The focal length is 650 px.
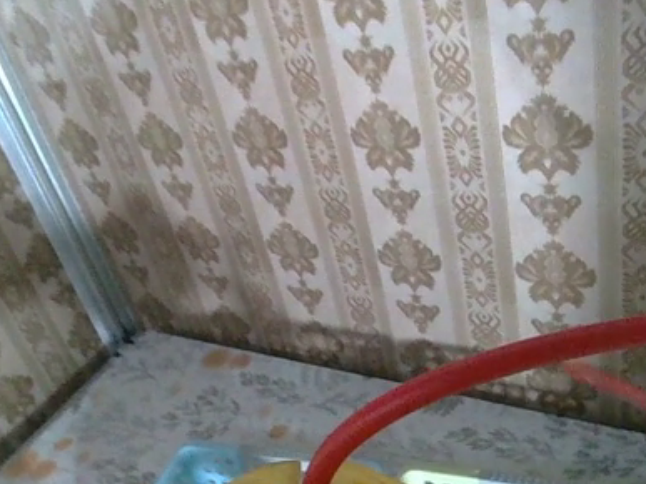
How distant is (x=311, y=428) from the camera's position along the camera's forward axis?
0.71m

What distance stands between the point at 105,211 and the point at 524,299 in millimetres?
554

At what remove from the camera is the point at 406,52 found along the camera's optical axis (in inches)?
21.24

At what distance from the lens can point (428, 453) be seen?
650mm

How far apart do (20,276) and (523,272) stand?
645 mm

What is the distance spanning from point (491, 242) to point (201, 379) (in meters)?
0.42

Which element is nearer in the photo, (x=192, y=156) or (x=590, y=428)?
(x=590, y=428)

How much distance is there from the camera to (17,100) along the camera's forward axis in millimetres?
809

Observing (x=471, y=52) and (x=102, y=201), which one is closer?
(x=471, y=52)

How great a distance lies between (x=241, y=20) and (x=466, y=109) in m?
0.22

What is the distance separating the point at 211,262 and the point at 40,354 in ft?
0.97

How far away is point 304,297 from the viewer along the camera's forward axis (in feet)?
2.52

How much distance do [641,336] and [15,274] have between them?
35.32 inches

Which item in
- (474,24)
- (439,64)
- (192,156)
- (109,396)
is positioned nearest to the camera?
(474,24)

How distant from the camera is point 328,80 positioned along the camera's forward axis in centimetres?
59.1

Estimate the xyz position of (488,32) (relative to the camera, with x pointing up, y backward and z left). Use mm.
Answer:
(158, -497, -125)

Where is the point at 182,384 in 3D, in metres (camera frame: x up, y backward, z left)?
(-0.182, -0.825, 0.180)

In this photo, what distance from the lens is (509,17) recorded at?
1.590 ft

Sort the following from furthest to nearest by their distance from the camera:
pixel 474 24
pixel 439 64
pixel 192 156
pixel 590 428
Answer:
pixel 192 156 → pixel 590 428 → pixel 439 64 → pixel 474 24

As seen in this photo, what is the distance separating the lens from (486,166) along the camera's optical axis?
56.1cm

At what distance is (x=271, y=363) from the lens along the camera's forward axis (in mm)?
820

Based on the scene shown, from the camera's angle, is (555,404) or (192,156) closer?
(555,404)

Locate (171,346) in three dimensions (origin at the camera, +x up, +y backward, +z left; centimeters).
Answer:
(-14.6, -90.2, 21.2)
